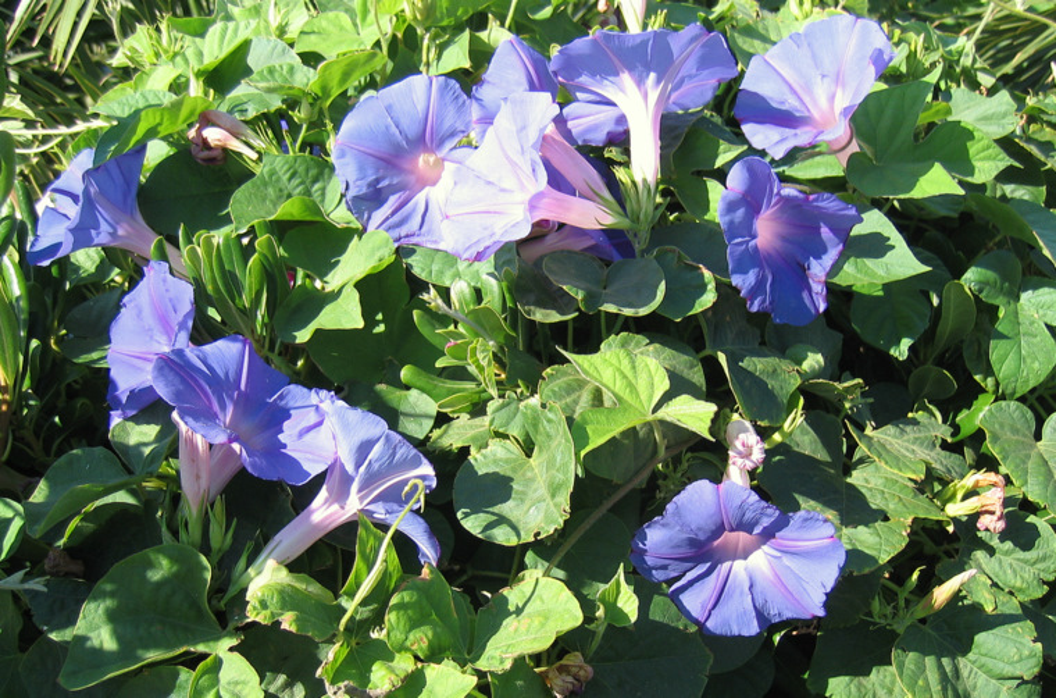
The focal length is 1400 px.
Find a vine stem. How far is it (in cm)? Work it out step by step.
Location: (617, 497)
Opposite edges: (543, 570), (698, 437)
Size in pixels = √((698 − 543)² + (570 − 437)²) = 204 px
True size ≈ 7.6 cm
Depth = focal length × true size ÷ size in pixels = 1400 × 7.6 ÷ 204 = 52.2 cm
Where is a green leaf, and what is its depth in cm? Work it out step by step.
Location: (143, 616)
Opposite edges: (59, 675), (209, 572)
Size in pixels = √((209 − 59)² + (675 − 572)²) = 182 px
True size ≈ 6.3 cm
Depth = focal length × true size ÷ size in pixels = 1400 × 6.3 ÷ 182 = 48.5 cm
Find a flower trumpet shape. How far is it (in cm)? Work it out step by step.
Location: (739, 558)
Opposite edges: (634, 538), (837, 577)
Size in pixels = √((837 − 634)² + (577 − 538)²) = 207 px
True size ≈ 7.4 cm
Depth = focal length × true size ÷ size in pixels = 1400 × 7.4 ÷ 207 = 50.0 cm
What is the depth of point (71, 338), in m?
0.562
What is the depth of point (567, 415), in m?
0.508
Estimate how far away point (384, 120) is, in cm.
53.0
